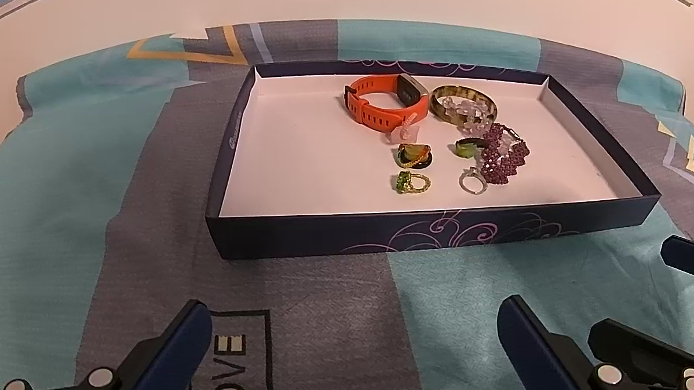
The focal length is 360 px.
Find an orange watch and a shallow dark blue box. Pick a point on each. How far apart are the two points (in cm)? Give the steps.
Orange watch: pixel (409, 92), depth ~ 28.3 cm
Shallow dark blue box: pixel (300, 178), depth ~ 22.7 cm
Offset across the image ~ 11.1 cm
Depth offset = 28.3 - 22.7 = 5.6 cm
Total distance = sqrt(offset across the image**2 + depth offset**2) = sqrt(11.1**2 + 5.6**2) = 12.4 cm
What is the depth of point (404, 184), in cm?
21.6
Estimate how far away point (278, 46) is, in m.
0.35
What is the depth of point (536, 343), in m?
0.08
